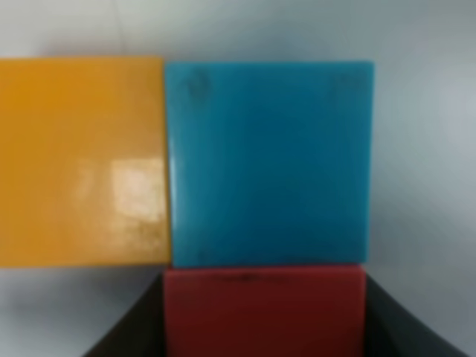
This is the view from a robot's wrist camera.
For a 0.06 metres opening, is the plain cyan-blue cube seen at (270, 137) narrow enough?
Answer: yes
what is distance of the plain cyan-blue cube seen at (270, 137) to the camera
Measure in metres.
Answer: 0.089
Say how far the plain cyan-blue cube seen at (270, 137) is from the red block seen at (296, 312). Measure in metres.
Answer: 0.036
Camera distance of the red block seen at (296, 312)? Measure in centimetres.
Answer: 9.3
